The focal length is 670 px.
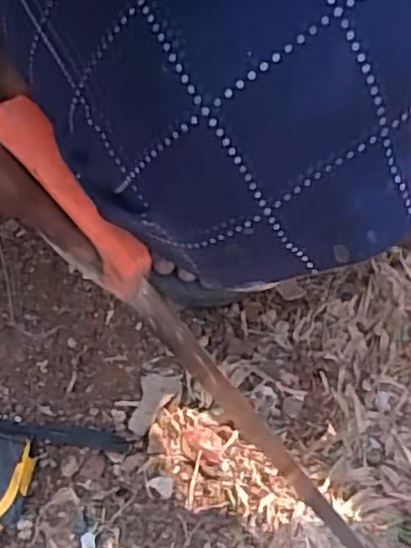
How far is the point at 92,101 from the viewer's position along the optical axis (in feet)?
0.77

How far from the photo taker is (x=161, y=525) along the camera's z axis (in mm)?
495

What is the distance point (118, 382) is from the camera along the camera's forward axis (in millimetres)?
538

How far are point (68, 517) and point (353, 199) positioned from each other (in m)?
0.36

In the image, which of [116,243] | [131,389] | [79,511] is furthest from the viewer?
[131,389]

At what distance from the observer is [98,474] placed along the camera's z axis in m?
0.50

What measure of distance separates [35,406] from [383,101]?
1.311 feet

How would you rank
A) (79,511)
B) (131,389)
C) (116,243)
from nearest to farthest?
(116,243), (79,511), (131,389)

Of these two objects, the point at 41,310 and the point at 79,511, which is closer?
the point at 79,511

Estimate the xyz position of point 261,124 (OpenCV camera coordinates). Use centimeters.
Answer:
(1.6, -4.1, 20.5)

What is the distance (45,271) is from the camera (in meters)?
0.58

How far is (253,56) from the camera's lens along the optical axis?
7.82 inches

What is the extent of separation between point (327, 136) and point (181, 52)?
0.05 m

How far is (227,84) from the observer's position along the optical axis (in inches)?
7.88

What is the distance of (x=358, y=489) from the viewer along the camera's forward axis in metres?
0.52

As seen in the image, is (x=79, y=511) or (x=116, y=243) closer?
(x=116, y=243)

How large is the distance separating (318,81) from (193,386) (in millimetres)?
373

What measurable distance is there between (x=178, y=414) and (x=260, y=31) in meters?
0.38

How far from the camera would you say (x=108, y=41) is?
0.728 feet

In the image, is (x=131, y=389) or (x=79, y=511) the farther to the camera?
(x=131, y=389)

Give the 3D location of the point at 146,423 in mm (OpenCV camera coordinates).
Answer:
(-47, 118, 519)

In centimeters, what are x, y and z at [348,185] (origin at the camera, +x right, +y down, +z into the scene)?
(4.4, -2.6, 21.7)
